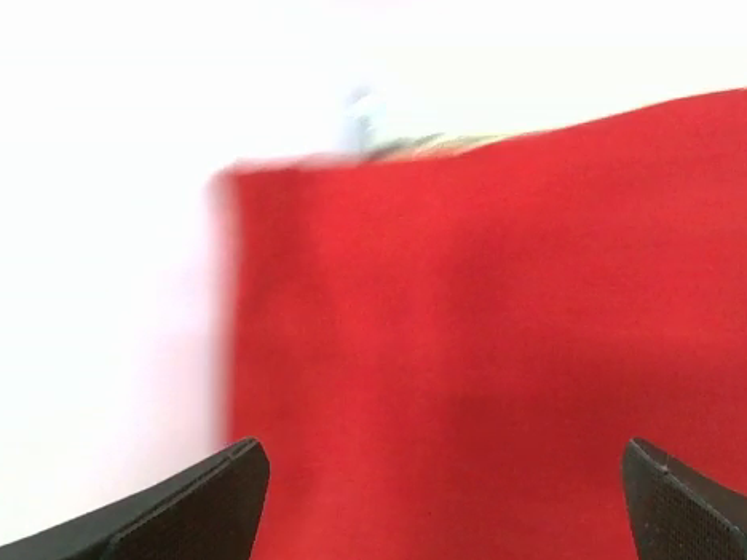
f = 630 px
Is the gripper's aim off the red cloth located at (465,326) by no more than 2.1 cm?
No.
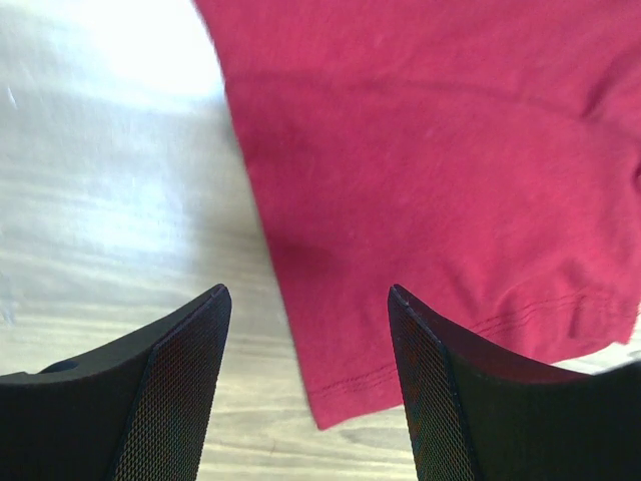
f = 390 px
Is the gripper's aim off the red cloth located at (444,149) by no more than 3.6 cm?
No.
